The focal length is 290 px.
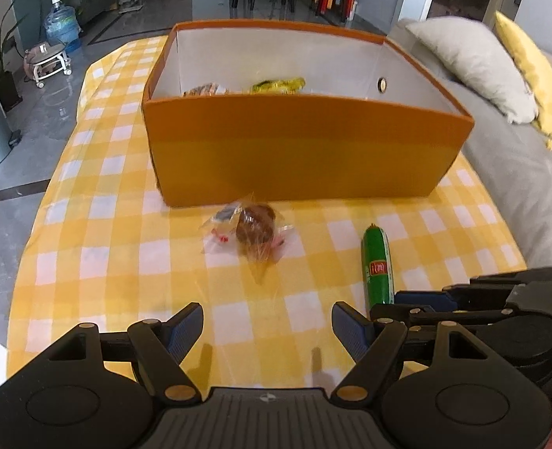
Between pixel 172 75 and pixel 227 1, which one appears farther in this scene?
pixel 227 1

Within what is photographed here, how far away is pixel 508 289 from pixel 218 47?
402 millimetres

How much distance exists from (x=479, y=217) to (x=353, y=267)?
0.207 m

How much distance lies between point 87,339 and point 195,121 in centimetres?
16.2

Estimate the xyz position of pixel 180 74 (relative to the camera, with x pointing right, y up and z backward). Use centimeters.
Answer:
(-13.0, 20.9, -35.2)

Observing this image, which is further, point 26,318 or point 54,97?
point 54,97

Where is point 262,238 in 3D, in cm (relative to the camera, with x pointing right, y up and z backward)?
(-1.0, -1.1, -23.0)

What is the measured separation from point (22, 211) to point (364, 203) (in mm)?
1013

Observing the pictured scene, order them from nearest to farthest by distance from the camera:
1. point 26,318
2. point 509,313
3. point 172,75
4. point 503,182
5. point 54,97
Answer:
point 509,313 → point 26,318 → point 172,75 → point 503,182 → point 54,97

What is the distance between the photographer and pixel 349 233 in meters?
0.271

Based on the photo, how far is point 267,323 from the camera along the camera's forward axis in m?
0.213

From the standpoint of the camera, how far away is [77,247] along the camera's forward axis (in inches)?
8.82

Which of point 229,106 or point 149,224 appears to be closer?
point 229,106

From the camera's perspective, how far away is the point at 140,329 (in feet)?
0.287

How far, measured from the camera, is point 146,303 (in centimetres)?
20.8

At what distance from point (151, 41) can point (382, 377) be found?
2.425ft

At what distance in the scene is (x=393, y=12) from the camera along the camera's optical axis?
1805 millimetres

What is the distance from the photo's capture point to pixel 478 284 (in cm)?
17.1

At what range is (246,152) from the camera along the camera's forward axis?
0.226 metres

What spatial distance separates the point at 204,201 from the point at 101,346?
0.197 metres

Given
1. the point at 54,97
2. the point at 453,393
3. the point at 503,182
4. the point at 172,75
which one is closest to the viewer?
the point at 453,393

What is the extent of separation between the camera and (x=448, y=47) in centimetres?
58.8

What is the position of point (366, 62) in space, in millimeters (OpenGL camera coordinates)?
(137, 244, -376)
